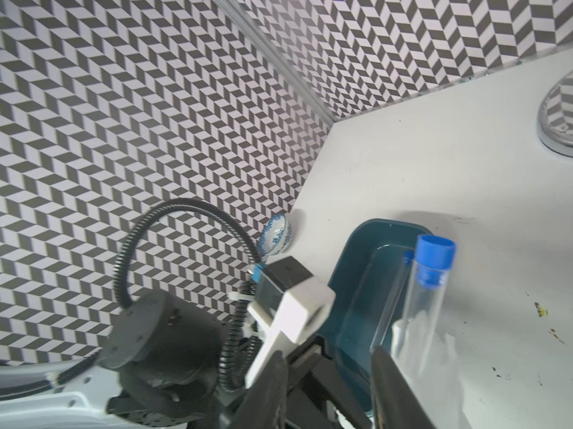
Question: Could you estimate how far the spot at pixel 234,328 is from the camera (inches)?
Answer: about 6.7 in

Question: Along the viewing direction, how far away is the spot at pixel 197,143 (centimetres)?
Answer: about 65.2 cm

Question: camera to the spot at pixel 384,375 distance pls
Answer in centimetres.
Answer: about 7.1 cm

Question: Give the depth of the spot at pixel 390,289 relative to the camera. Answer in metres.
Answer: about 0.369 m

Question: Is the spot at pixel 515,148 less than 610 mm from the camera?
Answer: yes

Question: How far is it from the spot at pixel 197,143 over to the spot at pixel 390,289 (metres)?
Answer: about 0.562 m

